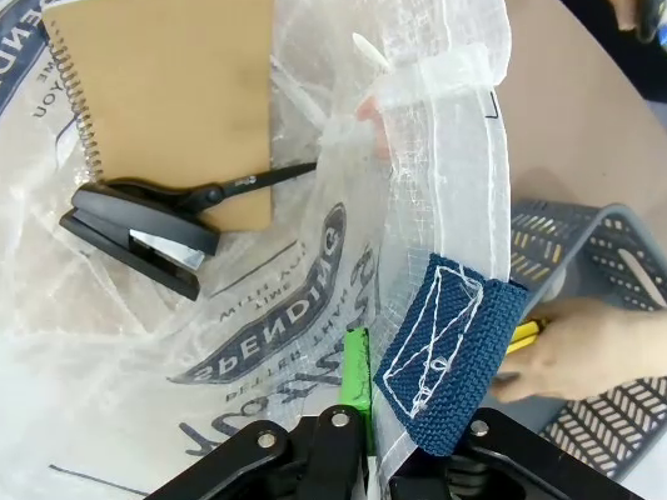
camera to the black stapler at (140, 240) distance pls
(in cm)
Approx. 29.5 centimetres
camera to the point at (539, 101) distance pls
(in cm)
Approx. 36.1 centimetres
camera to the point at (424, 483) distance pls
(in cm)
Approx. 8.2 centimetres
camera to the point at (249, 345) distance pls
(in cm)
Approx. 23.0 centimetres
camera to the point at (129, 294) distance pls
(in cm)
Approx. 32.1 centimetres
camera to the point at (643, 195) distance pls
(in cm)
Approx. 39.4 centimetres
